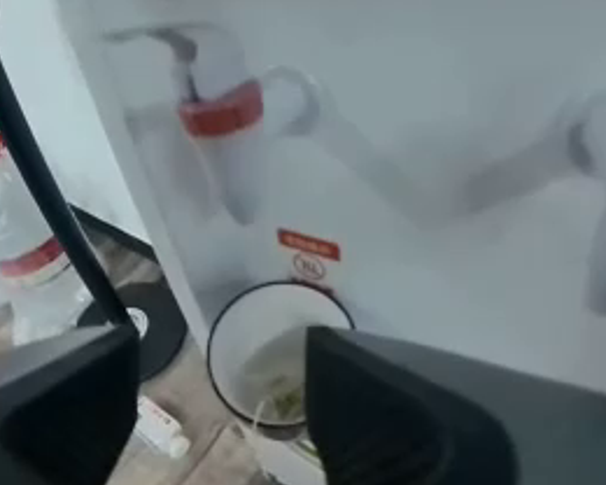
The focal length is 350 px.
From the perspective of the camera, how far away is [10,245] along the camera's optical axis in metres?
0.64

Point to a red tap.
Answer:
[220,115]

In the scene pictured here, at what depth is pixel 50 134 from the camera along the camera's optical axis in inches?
33.57

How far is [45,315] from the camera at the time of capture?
2.540 feet

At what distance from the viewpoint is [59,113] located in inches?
29.70

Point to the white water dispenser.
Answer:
(513,5)

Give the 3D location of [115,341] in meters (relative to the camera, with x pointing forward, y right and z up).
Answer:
(0.081, -0.045, -0.027)

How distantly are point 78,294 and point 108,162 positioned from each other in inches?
14.55

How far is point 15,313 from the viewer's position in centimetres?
79.5

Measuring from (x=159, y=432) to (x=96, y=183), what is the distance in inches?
27.63

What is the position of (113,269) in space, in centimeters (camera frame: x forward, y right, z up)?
(95.8, -55.1, -10.1)

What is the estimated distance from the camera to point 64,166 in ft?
3.10

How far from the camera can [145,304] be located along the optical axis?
0.84m

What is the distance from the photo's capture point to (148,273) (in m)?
0.94
